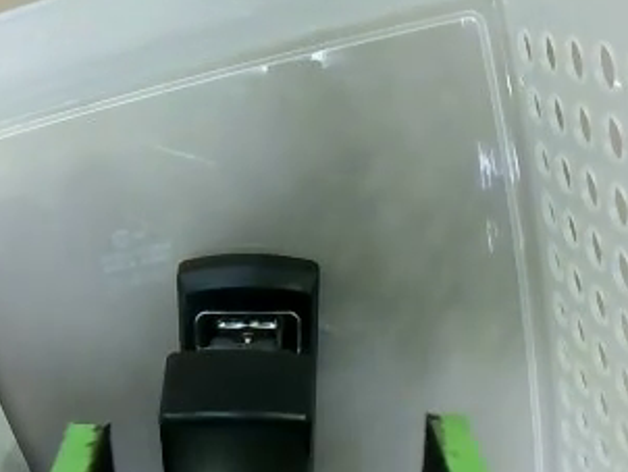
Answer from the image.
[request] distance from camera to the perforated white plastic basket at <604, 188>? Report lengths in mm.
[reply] 129 millimeters.
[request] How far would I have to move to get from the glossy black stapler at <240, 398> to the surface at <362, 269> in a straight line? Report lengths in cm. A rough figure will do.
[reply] 6 centimeters.
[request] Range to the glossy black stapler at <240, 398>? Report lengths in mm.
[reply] 132 millimeters.
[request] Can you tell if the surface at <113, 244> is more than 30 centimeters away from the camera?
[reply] No.
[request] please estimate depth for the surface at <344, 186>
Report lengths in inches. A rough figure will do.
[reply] 7 inches.
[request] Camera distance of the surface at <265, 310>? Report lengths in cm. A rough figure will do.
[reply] 15 centimeters.
